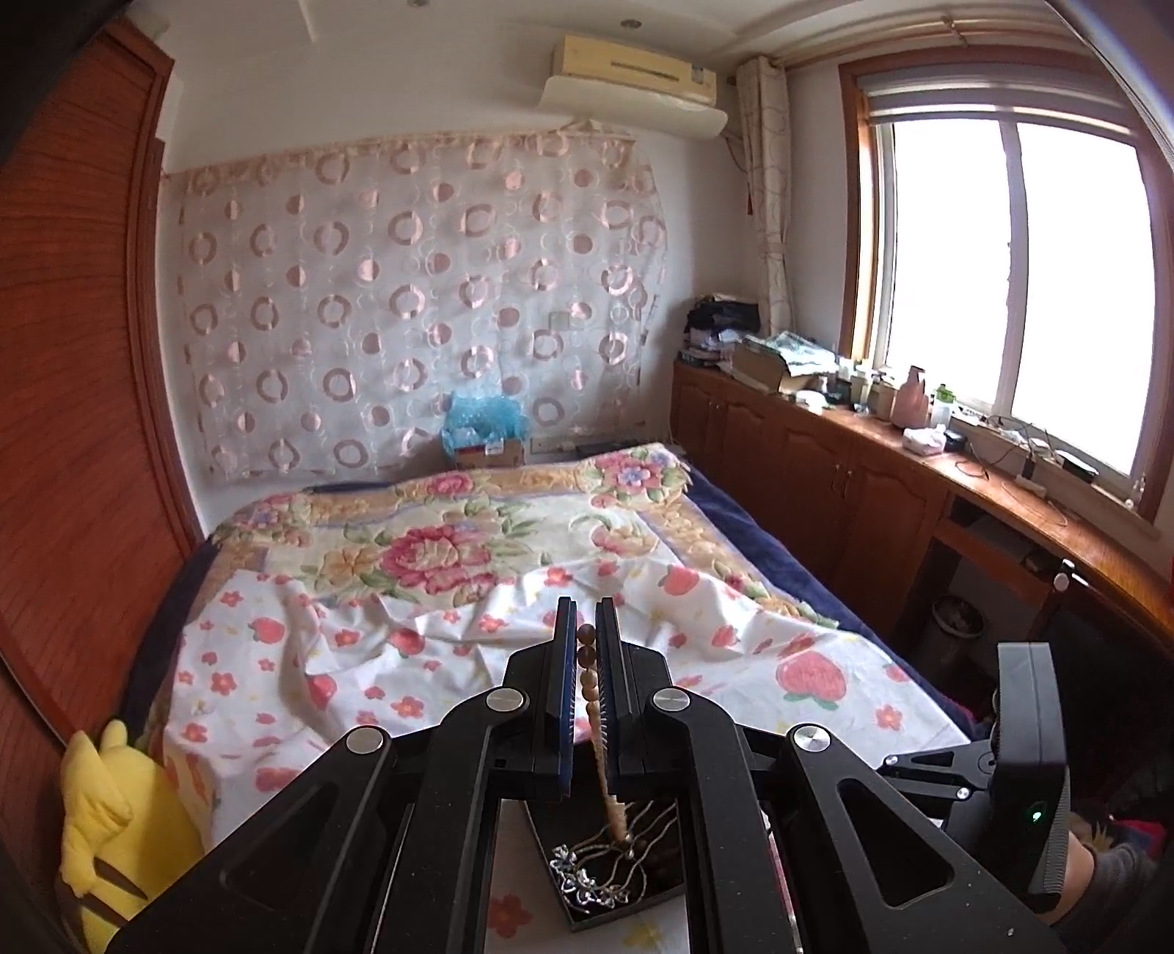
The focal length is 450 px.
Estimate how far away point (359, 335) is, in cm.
164.6
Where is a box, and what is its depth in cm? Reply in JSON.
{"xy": [507, 452], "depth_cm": 187.7}
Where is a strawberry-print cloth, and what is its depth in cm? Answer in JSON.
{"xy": [279, 667], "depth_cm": 64.6}
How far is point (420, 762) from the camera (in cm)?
6.6
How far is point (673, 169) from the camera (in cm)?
176.9
